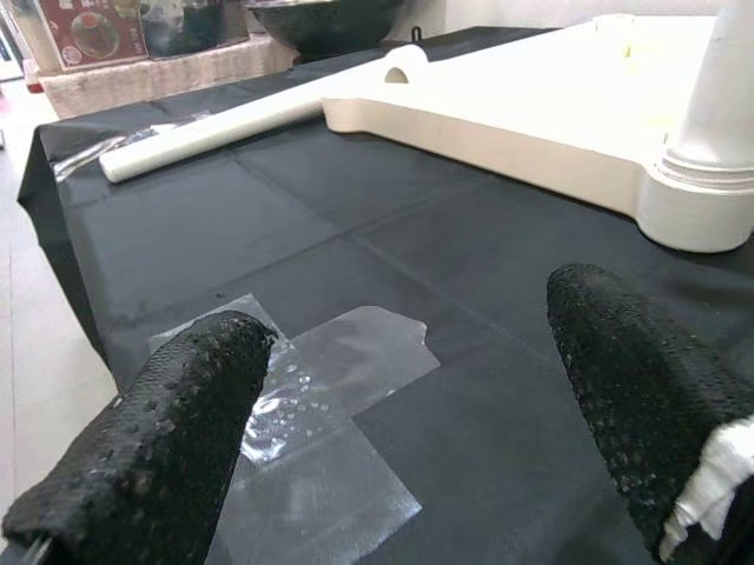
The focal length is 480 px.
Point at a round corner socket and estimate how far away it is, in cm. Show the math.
Position in the image: (685, 217)
Endpoints: (686, 250), (701, 187)
Apparent size = √((701 − 686)² + (250 − 187)²) = 65 px
True size ≈ 3.2 cm
Distance from the camera = focal length × true size / apparent size = 480 × 3.2 / 65 = 23.6 cm
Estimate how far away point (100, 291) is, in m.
0.285
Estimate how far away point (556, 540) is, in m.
0.137
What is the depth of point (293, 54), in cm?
109.4
